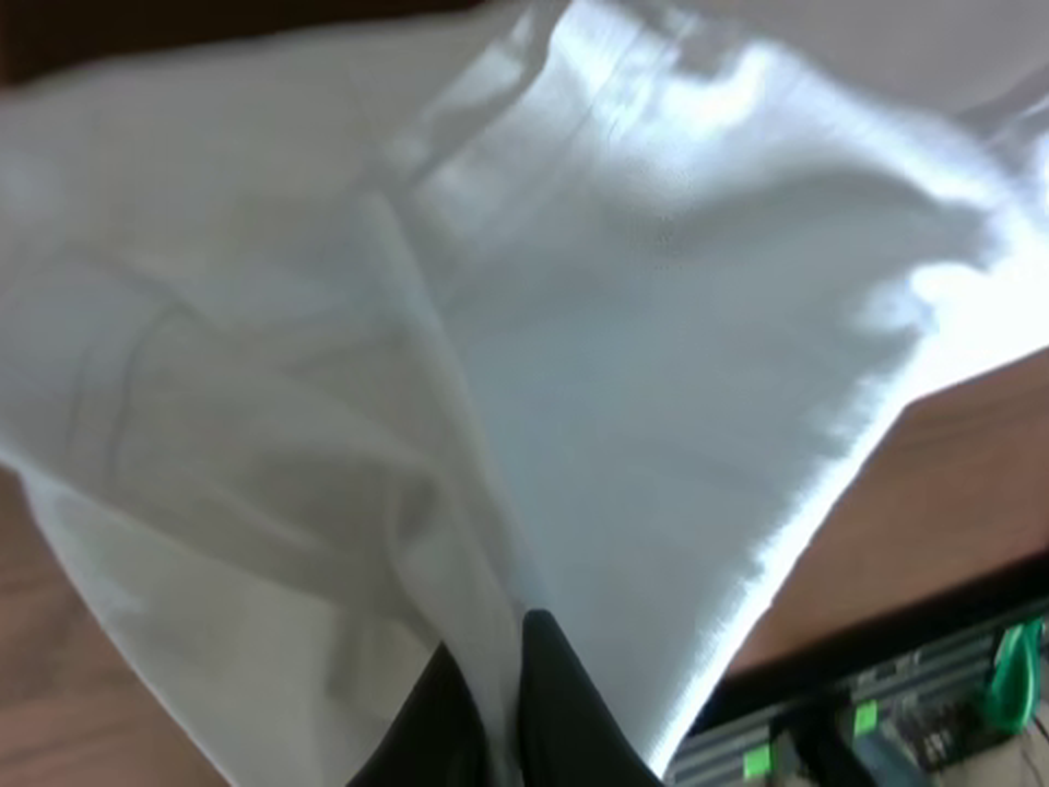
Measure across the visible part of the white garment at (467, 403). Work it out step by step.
Physical span ≈ 31.7 cm
Opposite edges: (19, 471), (968, 328)
Span in pixels = √((968 - 19)² + (471 - 328)²) = 960 px
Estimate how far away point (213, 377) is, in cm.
19.4
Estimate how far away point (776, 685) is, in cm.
36.0
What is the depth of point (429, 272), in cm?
19.8
